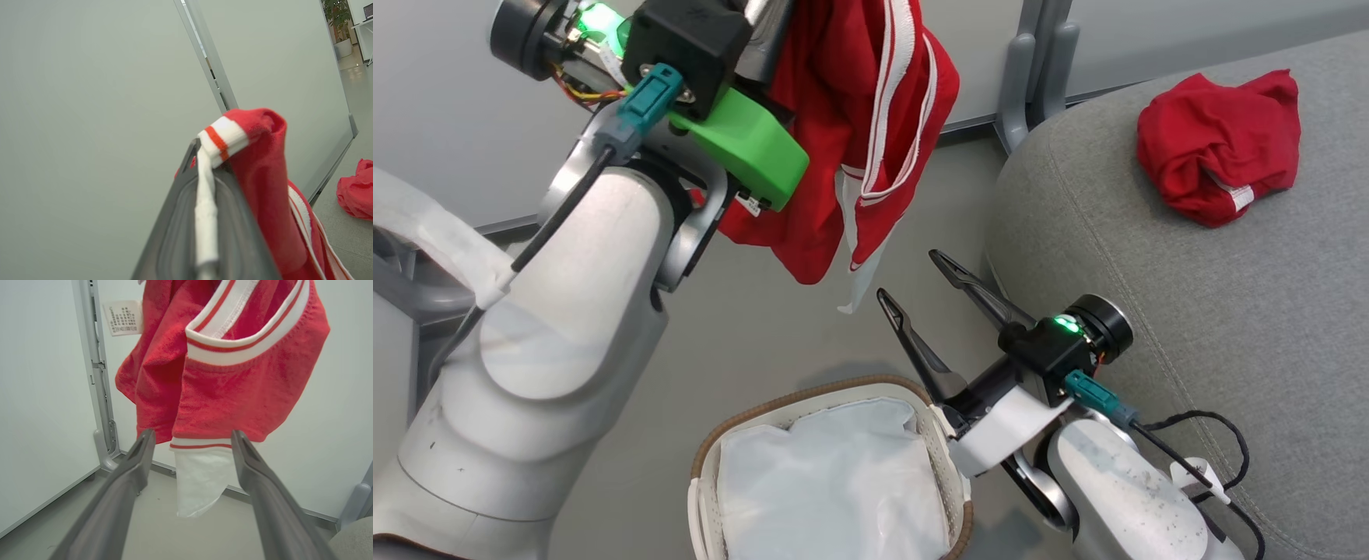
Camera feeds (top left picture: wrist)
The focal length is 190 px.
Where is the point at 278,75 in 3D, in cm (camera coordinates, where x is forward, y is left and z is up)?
(79.0, -39.5, 28.1)

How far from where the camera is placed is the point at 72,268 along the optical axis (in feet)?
1.432

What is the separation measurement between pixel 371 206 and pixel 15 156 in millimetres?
744

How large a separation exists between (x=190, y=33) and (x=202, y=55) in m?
0.072

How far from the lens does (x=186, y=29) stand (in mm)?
587

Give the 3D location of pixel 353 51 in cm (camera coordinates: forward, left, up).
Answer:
(326.3, -316.1, 168.7)

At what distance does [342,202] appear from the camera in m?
0.422

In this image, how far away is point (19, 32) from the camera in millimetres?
394

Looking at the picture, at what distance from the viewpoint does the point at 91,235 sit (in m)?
0.459

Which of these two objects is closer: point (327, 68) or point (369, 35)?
point (327, 68)

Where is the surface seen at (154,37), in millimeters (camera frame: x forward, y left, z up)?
(537, 88, 287)

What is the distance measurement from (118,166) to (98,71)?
236 millimetres

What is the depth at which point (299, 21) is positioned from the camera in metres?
0.869

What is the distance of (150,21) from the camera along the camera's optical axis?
20.86 inches

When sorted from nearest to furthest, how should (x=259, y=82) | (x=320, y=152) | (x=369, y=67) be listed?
(x=259, y=82) → (x=320, y=152) → (x=369, y=67)

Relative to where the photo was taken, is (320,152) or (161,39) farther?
(320,152)

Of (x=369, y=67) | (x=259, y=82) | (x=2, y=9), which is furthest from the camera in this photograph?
(x=369, y=67)

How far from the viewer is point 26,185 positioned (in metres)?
0.401

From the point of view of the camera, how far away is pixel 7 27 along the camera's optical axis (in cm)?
38.4

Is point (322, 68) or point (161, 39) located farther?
point (322, 68)

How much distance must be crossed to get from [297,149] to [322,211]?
41.9cm

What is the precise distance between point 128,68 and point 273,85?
0.587 meters

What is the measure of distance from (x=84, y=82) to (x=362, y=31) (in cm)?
371.4
